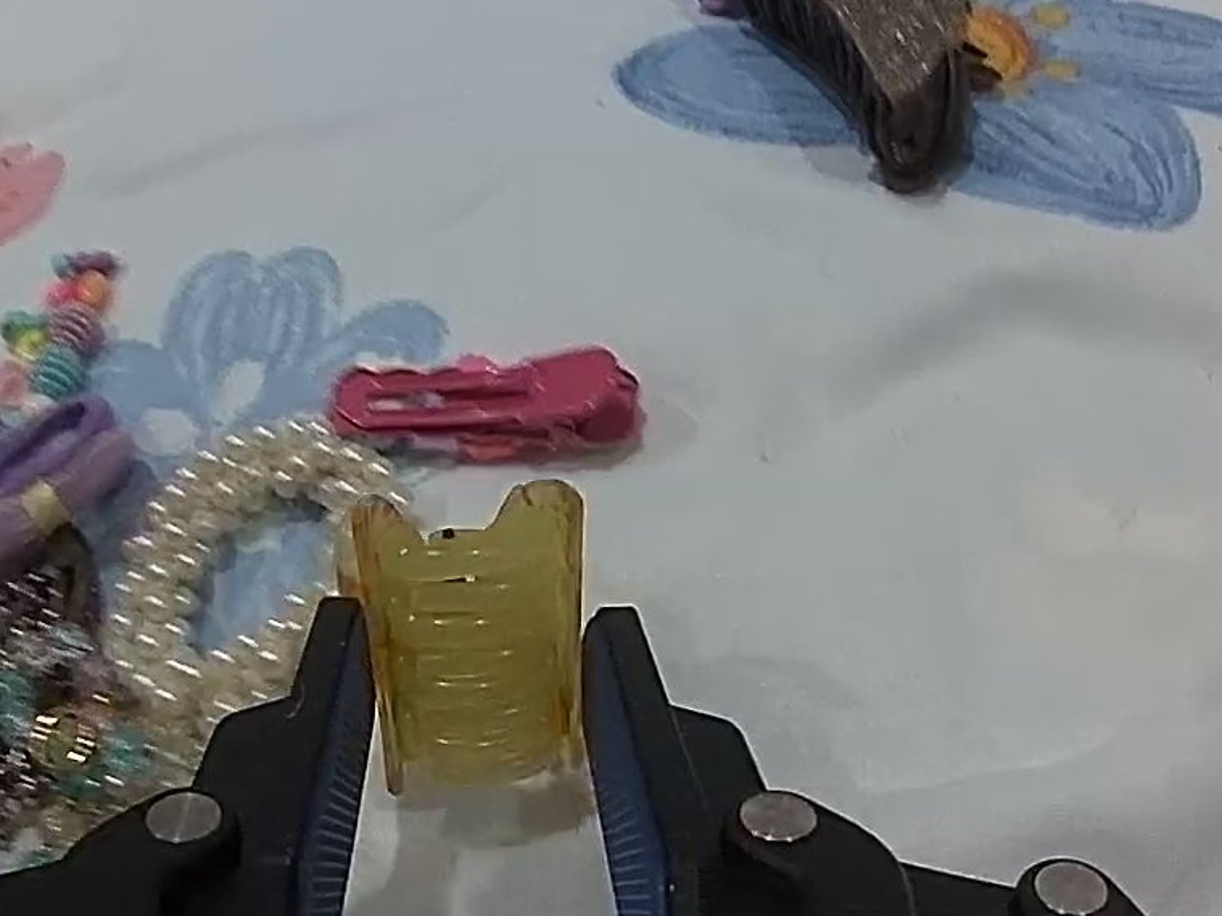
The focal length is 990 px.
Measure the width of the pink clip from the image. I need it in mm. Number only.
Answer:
19
